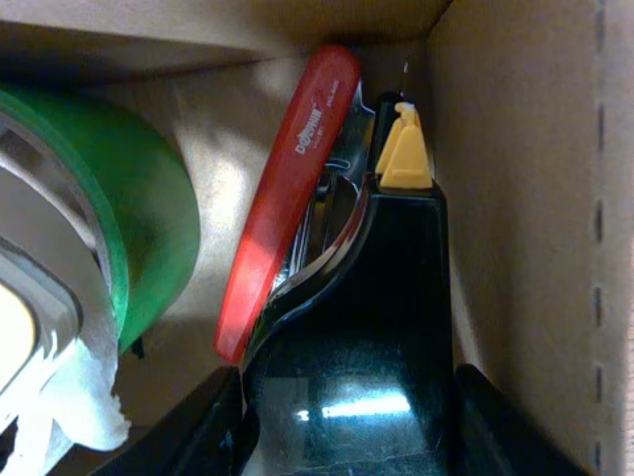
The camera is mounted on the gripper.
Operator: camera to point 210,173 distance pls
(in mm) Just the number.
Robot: 147
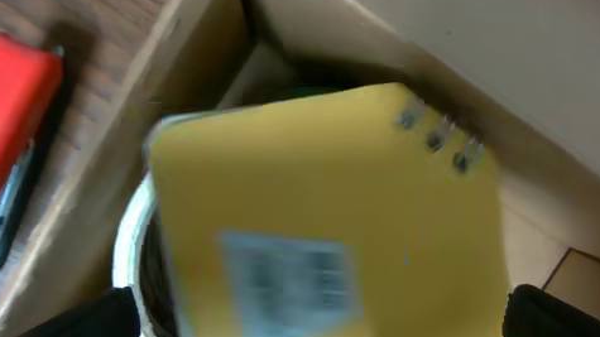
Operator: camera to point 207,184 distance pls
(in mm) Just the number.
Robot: 89
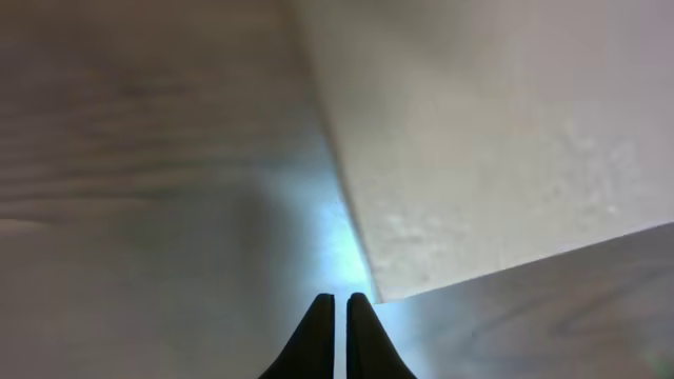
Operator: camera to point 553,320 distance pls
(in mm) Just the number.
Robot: 324
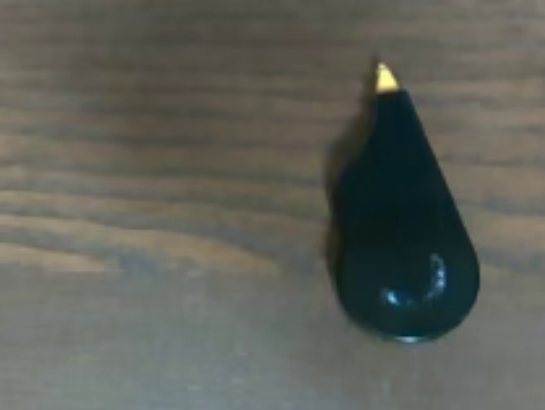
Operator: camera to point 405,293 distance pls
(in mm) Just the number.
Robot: 290
